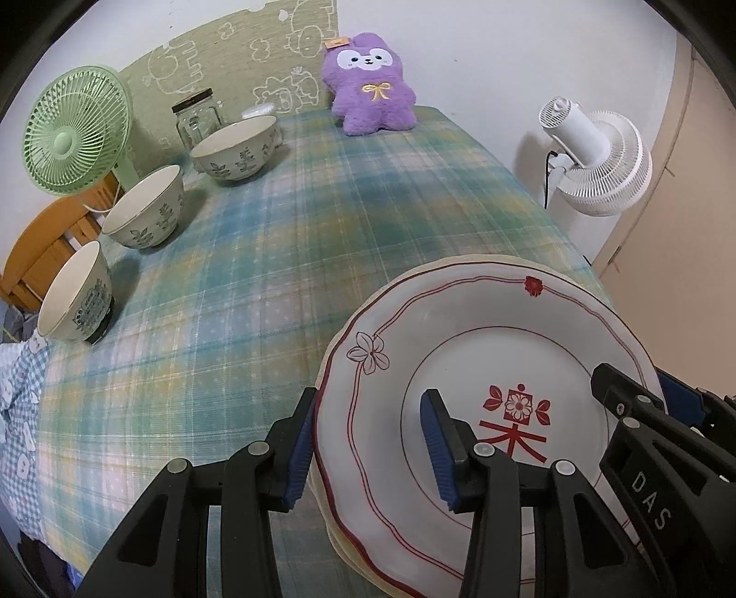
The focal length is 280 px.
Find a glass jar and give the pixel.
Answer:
(198, 117)

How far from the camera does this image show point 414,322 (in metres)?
0.140

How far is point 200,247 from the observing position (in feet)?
0.857

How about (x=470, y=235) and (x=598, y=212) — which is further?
(x=598, y=212)

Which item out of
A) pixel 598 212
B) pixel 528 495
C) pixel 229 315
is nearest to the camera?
pixel 528 495

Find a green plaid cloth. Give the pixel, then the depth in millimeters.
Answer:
(258, 258), 241 millimeters

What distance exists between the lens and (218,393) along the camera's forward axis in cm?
17.6

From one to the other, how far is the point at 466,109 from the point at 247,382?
662 millimetres

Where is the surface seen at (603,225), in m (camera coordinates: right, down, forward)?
(0.973, -0.401, 0.832)

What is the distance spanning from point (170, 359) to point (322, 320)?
137mm

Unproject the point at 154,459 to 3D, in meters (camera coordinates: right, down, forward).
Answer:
(-0.164, 0.105, 0.148)

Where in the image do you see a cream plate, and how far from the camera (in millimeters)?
(488, 261), 148 millimeters

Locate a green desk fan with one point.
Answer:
[76, 129]

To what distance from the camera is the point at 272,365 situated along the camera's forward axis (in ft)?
0.609

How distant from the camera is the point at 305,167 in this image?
12.82 inches

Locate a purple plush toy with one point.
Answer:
(370,83)

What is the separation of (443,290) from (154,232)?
309mm

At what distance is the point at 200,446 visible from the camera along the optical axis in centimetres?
15.6

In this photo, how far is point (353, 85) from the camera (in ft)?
1.046

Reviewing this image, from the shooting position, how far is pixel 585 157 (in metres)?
0.387

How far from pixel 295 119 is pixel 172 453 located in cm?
54.5

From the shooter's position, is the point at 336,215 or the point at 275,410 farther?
the point at 336,215
